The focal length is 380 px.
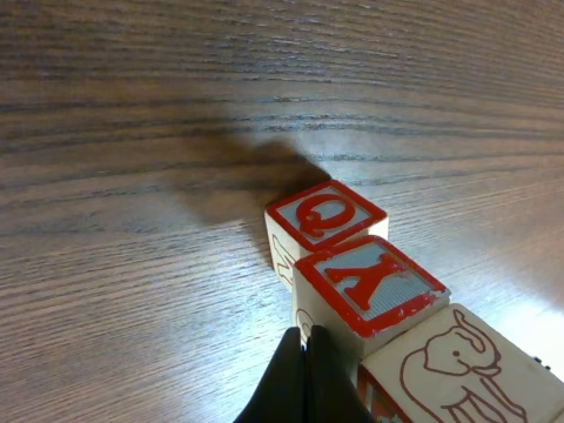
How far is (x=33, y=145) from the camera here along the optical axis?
0.09 m

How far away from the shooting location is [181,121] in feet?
0.33

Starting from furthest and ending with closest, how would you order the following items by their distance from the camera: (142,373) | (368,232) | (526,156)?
(526,156) > (142,373) > (368,232)

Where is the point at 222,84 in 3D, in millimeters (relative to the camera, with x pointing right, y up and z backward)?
(-15, 34, -102)

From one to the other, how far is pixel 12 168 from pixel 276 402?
0.07m

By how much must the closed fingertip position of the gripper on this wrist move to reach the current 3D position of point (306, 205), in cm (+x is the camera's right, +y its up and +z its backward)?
(0.2, 3.6, -3.0)

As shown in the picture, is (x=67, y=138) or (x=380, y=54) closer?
(x=67, y=138)

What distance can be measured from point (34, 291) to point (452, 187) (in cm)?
17.3

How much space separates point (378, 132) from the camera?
140 millimetres

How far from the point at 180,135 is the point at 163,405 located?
0.350ft

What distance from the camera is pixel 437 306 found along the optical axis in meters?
0.09

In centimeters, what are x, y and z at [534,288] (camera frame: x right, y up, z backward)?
(23.7, -7.2, -34.0)

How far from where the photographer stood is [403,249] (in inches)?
7.37

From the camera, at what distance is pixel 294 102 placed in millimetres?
116

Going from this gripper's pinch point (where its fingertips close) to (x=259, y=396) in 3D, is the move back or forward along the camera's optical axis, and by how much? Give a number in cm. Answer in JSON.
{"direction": "back", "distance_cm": 3.1}

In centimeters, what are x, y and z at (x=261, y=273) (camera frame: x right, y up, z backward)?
(-0.7, -2.3, -14.2)

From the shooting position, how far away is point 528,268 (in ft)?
0.99

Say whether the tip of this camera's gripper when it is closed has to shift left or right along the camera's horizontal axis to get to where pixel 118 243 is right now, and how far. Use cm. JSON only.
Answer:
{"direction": "left", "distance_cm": 5.1}

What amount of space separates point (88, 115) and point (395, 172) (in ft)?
0.37

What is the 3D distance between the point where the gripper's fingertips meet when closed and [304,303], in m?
0.01

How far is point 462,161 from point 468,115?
0.02 m

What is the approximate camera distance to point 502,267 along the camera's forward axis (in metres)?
0.27

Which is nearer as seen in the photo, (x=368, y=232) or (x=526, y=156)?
(x=368, y=232)

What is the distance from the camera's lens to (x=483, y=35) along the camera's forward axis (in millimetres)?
145

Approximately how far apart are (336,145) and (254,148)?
1.25 inches

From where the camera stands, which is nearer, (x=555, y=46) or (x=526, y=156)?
(x=555, y=46)

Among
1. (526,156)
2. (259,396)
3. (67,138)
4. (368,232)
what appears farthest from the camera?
(526,156)
